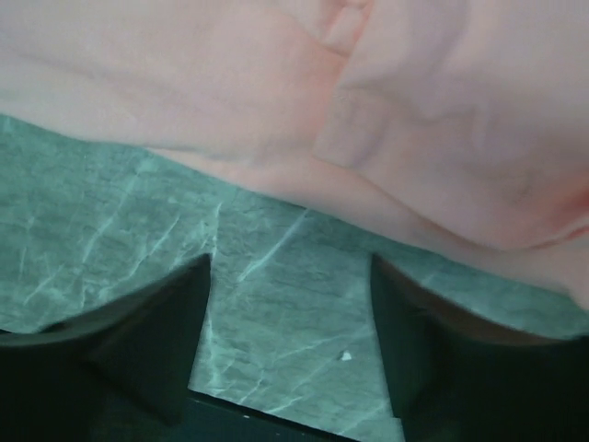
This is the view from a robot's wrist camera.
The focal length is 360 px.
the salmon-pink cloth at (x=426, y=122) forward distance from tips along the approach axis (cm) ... 6
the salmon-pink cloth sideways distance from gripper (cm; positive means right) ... 6
